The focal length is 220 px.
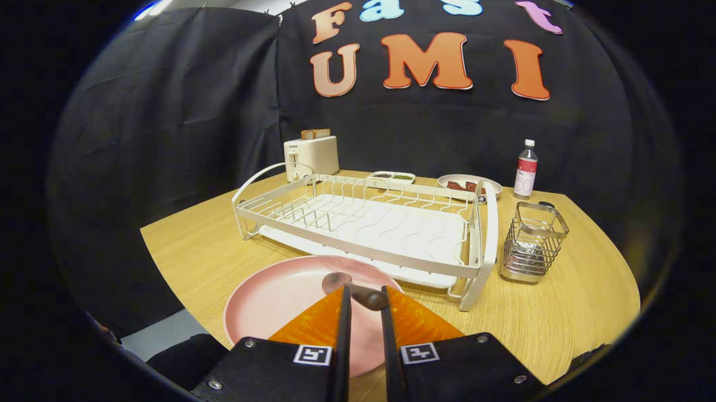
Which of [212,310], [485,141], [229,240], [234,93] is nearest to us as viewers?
[212,310]

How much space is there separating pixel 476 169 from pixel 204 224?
2.829 feet

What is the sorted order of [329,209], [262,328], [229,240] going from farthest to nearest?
[329,209]
[229,240]
[262,328]

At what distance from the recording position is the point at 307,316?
0.103m

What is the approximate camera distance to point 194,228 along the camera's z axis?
0.420 m

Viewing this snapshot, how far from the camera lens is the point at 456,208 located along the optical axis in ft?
1.499

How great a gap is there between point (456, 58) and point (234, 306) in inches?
37.22

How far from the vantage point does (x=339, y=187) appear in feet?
2.074

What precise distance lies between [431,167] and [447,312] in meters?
0.676

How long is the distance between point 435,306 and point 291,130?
44.20 inches

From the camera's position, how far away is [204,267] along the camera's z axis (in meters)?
0.279

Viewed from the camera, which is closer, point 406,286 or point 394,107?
point 406,286

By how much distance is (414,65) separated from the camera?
2.147ft

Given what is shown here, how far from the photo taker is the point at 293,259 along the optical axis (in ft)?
0.838

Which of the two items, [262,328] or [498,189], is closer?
[262,328]

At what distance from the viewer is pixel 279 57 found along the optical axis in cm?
93.3

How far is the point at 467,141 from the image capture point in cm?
67.5

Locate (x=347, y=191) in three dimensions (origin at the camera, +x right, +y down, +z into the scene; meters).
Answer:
(-0.029, -0.028, 0.601)

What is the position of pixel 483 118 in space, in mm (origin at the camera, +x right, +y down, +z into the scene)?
(428, -326, 615)

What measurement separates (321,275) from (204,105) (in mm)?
1023

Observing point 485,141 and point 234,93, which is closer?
point 485,141

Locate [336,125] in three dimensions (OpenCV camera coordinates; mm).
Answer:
(-97, -389, 925)

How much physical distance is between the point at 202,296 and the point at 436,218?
1.396 feet
